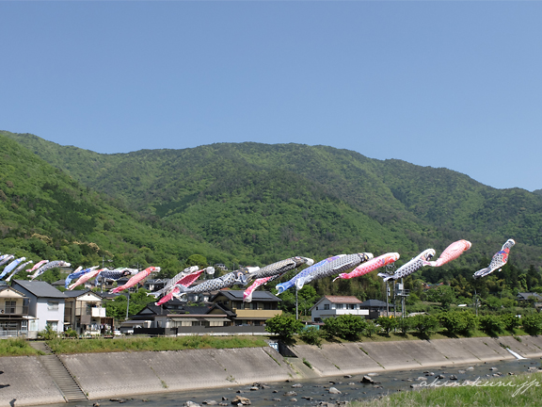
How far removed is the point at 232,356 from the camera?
40938mm

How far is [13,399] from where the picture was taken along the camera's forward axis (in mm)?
28330

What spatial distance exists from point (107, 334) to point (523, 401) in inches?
1254

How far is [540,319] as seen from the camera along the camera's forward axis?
68.4 meters

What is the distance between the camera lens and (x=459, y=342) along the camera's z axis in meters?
57.9

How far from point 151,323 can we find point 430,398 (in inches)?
1308

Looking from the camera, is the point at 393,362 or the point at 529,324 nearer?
the point at 393,362

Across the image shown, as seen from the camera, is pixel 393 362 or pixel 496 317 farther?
pixel 496 317

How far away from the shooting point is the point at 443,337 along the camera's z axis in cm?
5812

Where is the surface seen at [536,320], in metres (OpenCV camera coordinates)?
(32.47, 14.34, 67.77)

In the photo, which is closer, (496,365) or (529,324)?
(496,365)

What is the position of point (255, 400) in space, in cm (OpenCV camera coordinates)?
(-88, 1119, 3130)

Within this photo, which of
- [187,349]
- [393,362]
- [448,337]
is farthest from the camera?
[448,337]

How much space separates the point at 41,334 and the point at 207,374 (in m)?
11.6

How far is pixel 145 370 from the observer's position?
35259mm

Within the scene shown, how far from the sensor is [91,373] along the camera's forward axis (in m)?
32.9

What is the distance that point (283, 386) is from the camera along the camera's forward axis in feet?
121

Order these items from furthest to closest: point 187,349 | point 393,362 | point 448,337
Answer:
point 448,337, point 393,362, point 187,349

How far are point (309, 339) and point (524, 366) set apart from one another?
19.7 meters

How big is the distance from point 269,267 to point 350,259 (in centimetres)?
686

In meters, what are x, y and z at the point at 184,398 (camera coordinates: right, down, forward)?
(-4.90, 11.12, 31.35)

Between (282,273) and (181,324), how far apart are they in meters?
11.5

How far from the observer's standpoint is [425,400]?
84.2ft
